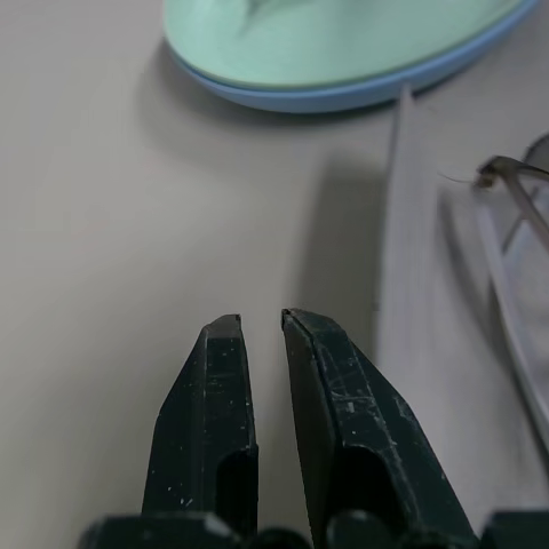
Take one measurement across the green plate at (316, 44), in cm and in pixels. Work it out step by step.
Actual span ≈ 13.6 cm
Endpoints: (169, 44), (459, 44)
Span in the image = 459 − 169 = 290 px
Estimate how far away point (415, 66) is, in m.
0.18
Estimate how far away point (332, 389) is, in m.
0.07
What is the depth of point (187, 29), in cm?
24.9
